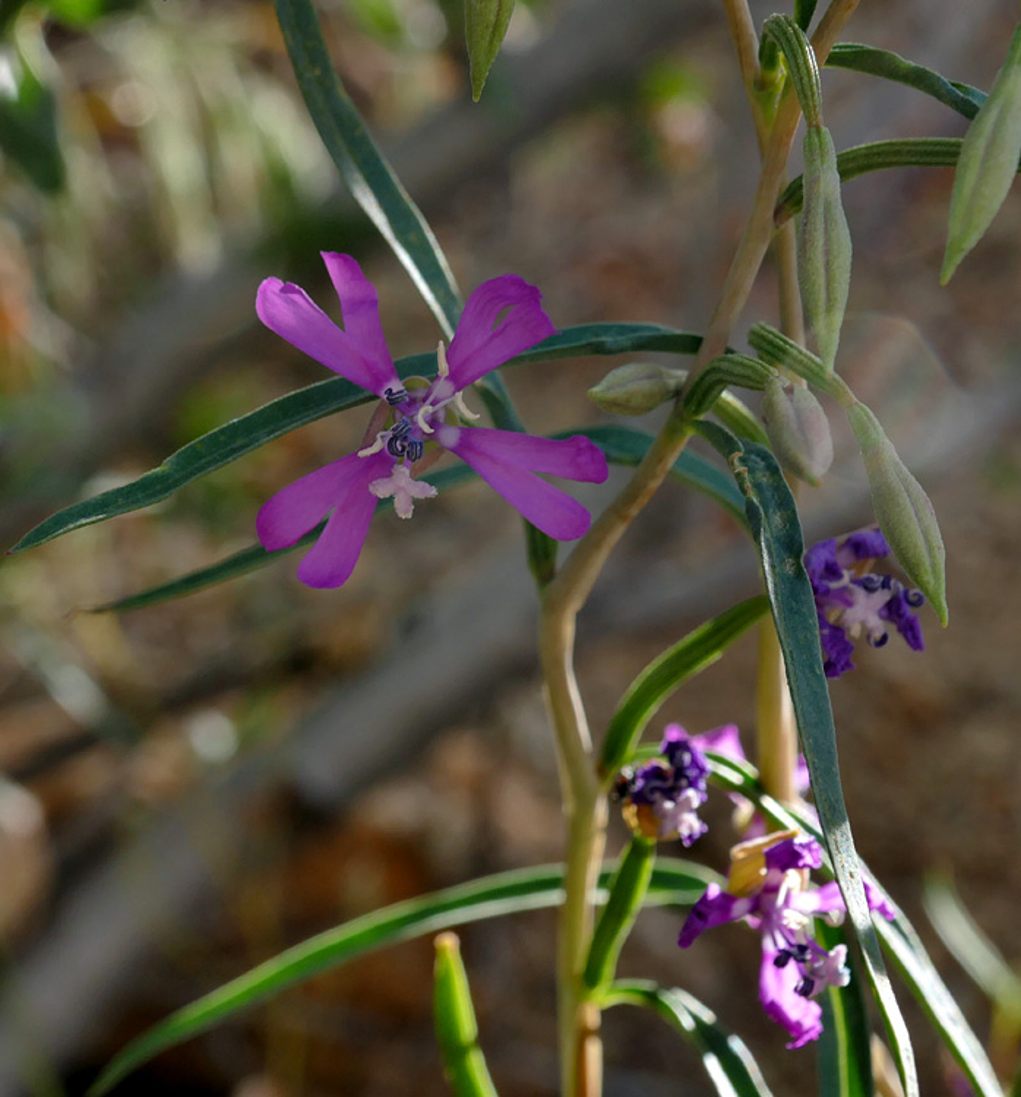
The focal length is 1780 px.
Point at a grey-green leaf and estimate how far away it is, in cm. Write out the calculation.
Position in the image: (326, 405)
Opposite edges: (16, 546), (695, 335)
Apparent span = √((695 − 16)² + (546 − 335)²) = 711 px
Actual span ≈ 6.2 cm
Distance = focal length × actual span ÷ apparent span = 1780 × 6.2 ÷ 711 = 15.5 cm
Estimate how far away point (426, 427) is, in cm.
15.7
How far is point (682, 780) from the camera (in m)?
0.180
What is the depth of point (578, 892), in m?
0.189
